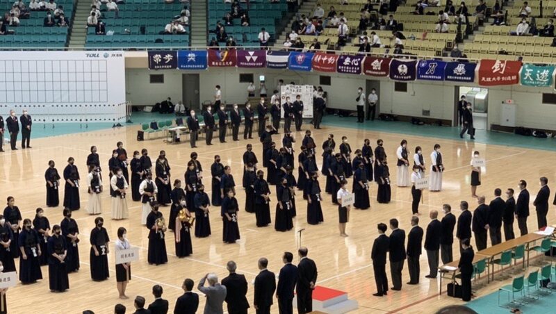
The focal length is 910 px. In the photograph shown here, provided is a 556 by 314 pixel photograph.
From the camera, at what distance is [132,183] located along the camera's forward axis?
90.1 feet

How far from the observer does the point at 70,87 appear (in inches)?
1665

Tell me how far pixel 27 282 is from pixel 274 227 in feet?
23.2

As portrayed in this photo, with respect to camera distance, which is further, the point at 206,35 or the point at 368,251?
the point at 206,35

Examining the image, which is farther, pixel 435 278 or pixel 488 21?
pixel 488 21

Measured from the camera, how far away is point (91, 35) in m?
44.3

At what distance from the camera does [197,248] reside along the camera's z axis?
72.5 feet

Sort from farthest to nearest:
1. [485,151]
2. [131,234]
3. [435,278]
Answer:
[485,151], [131,234], [435,278]

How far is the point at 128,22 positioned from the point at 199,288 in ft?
109

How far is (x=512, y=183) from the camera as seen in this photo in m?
28.9

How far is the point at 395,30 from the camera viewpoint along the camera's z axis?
4231 cm

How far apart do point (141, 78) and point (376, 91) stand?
1181 centimetres

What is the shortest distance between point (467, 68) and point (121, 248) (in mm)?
23031

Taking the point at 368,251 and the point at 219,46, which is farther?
the point at 219,46

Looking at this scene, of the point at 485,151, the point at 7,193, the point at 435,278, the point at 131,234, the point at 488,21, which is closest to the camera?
the point at 435,278

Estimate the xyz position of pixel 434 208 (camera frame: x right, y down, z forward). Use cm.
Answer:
(450, 147, 2611)

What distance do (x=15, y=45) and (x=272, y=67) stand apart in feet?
40.2

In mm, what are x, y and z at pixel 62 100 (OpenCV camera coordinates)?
(-10084, -2647, 42531)

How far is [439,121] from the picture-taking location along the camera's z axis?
1650 inches

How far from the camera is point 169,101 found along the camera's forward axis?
45.3m

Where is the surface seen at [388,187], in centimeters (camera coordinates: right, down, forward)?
(326, 90, 2695)

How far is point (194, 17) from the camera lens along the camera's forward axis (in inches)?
1859

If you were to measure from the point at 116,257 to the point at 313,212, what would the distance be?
773 cm
